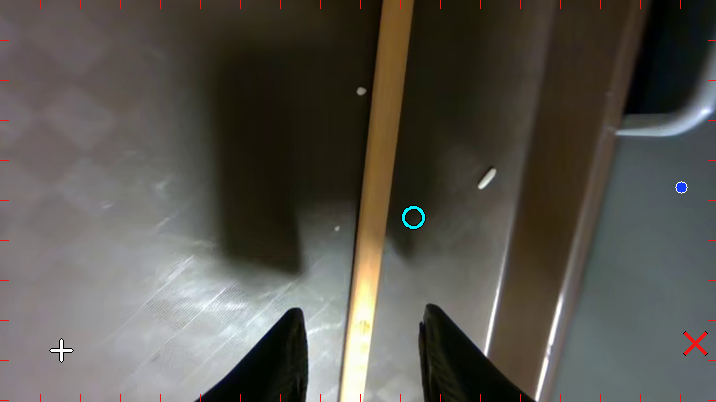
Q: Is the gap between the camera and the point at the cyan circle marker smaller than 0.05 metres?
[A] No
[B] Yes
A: [A]
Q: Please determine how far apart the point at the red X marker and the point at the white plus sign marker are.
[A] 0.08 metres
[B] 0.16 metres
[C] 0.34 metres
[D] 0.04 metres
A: [B]
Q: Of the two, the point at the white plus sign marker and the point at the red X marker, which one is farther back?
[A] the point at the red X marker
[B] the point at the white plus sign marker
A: [B]
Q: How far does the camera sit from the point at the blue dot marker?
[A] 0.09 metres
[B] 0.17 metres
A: [A]
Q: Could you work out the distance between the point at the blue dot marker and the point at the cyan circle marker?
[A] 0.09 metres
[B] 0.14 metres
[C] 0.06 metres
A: [C]
